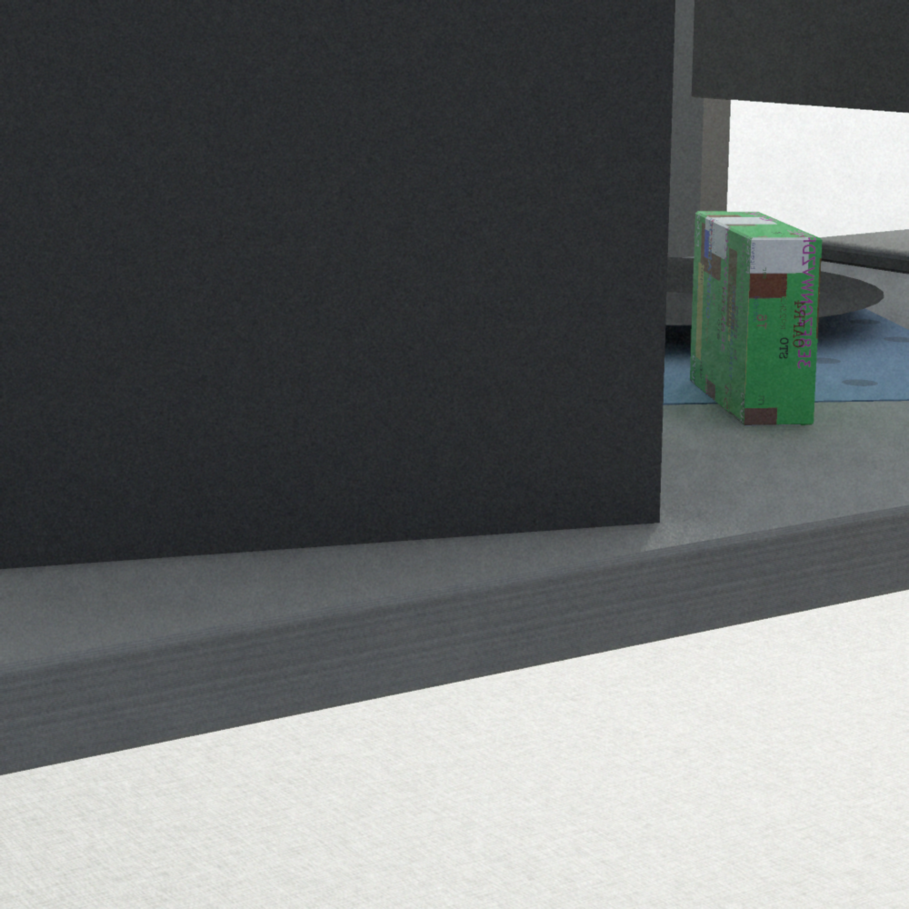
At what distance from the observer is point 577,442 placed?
2.184ft

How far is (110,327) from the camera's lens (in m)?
0.616

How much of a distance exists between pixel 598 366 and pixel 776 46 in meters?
0.813

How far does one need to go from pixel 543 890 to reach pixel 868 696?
2.350ft

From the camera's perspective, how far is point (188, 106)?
0.609 metres

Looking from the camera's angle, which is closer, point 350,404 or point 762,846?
point 350,404

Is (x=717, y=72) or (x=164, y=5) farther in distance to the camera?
(x=717, y=72)

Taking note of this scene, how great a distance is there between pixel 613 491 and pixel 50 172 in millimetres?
198

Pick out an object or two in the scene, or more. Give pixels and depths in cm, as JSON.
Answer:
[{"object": "box", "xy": [755, 316], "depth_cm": 81.6}]

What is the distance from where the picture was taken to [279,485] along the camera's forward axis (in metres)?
0.640

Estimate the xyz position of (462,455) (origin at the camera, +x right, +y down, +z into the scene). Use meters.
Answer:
(0.002, 0.000, 0.655)

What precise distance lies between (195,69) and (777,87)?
2.875 ft

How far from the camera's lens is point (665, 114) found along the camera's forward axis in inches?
25.65

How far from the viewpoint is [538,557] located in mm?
641

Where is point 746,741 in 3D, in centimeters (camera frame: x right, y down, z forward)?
(33.6, 33.0, 249.3)

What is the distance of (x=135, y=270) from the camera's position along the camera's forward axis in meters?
0.614

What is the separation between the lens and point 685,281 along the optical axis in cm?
115.0

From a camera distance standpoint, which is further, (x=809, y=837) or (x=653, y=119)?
(x=809, y=837)
